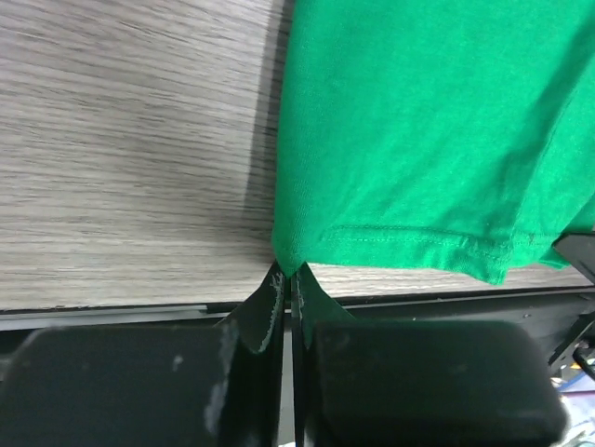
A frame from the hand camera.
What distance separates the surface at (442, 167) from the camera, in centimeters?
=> 15.4 centimeters.
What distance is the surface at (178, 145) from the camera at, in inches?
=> 4.3 inches.
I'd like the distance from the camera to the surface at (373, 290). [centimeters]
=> 19.0 centimeters.
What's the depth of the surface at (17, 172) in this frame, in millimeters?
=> 96 millimeters.
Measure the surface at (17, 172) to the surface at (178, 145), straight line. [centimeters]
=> 4.2 centimeters.
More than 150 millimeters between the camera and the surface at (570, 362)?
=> Yes.
